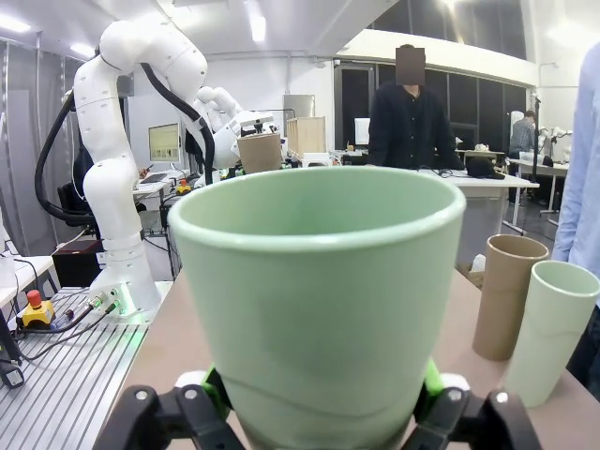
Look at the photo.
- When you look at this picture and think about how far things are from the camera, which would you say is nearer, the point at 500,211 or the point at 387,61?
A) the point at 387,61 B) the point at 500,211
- B
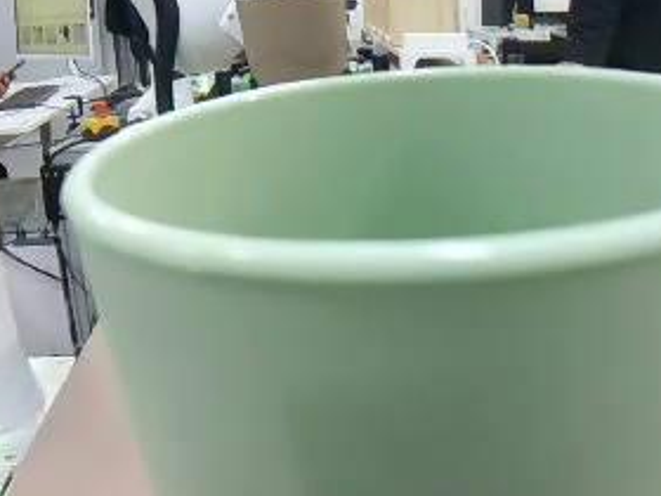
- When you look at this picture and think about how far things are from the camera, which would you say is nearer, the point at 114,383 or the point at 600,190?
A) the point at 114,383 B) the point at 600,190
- B
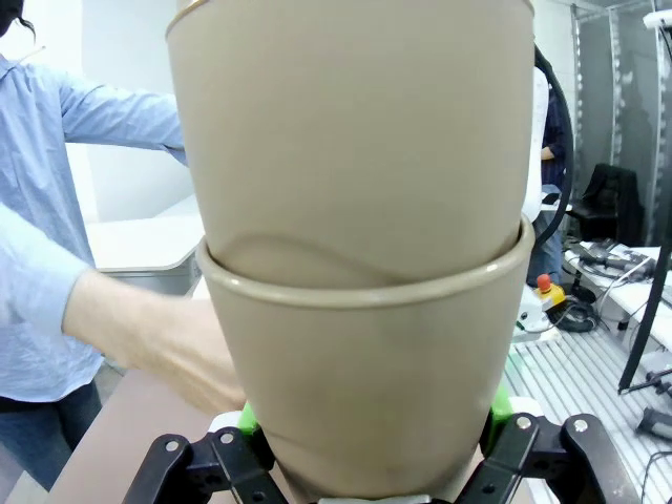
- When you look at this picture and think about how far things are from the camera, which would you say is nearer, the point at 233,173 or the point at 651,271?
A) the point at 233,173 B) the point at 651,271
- A
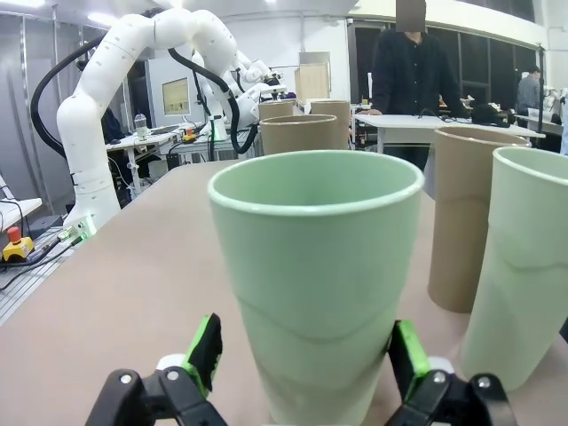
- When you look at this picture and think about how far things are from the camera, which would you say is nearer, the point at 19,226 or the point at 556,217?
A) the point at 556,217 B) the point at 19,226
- A
